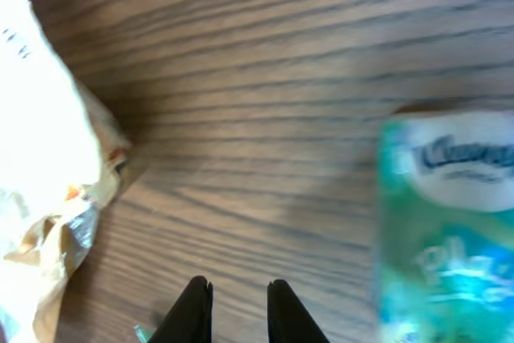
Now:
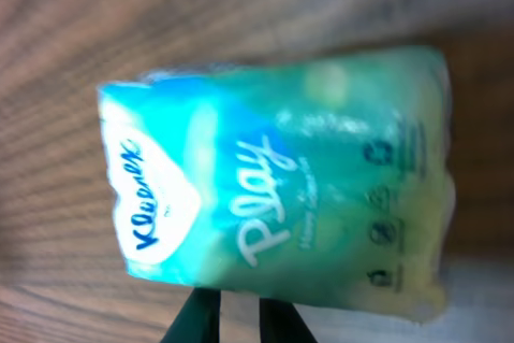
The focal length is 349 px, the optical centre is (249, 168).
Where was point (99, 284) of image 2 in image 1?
[296, 194]
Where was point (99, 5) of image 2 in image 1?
out of view
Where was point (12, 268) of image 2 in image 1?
[173, 168]
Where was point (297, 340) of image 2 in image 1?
on the gripper
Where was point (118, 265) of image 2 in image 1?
[335, 175]
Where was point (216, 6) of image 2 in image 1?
out of view
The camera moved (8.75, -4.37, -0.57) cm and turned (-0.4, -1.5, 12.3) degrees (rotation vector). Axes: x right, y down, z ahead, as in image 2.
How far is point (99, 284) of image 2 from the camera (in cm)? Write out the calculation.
In image 1: (296, 194)
Lens distortion: small
Corrected for the turn = (296, 194) rotated by (0.4, 1.5, -12.3) degrees = (309, 180)
Parallax in x = 309 - 99 = 210 px
Pixels from centre = 309 - 249 = 60 px
Depth = (focal length × move right - pixels from centre × move ahead) / parallax = (349 × 8.75 - 60 × (-0.57)) / 210 = (3053.75 - (-34.2)) / 210 = 3087.95 / 210 = 14.7 cm
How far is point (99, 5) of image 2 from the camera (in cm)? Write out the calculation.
In image 1: out of view, so can't triangulate
Depth ≈ 10.7 cm
